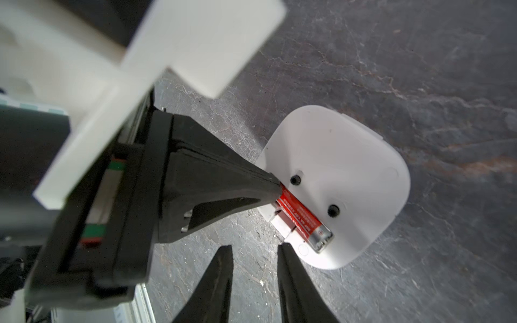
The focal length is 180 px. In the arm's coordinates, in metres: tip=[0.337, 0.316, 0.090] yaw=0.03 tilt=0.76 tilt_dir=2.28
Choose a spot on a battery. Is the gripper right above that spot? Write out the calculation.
Battery: pixel (315, 232)
Where the gripper would land: (286, 236)
Offset right in the picture ≈ 0.022 m
Offset up in the picture ≈ 0.007 m
Picture right, in the arm's axes = (cos(yaw), sin(yaw)) = (cos(0.03), sin(0.03)) = (1.000, 0.030)
Picture up, in the arm's axes = (-sin(yaw), cos(yaw)) = (-0.030, 1.000)
Move = offset right * picture right + offset up * picture up = 0.022 * (1.000, 0.030) + 0.007 * (-0.030, 1.000) = (0.022, 0.008) m
New position = tip + move = (0.337, 0.316) + (0.022, 0.008) = (0.359, 0.324) m
Distance to move = sqrt(0.022^2 + 0.008^2) = 0.023 m
Lined up (within 0.02 m)? 0.023 >= 0.02, so no
